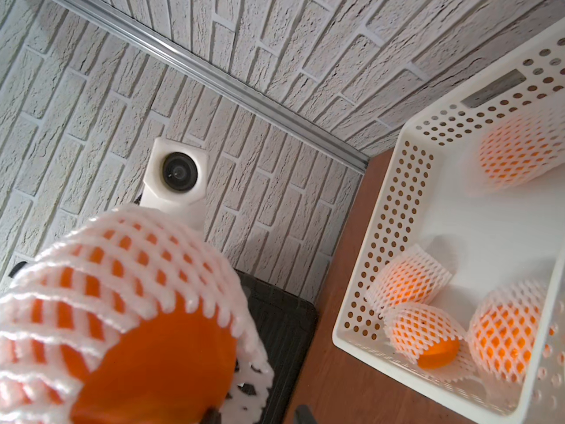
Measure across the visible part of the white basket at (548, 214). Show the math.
Physical size ≈ 33.5 cm
Edge pixels: (455, 410), (543, 32)
Size in pixels = √((543 − 455)² + (410 − 32)²) = 388 px
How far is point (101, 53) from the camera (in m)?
0.665
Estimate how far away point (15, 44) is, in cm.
63.0
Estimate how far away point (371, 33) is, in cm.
44.7
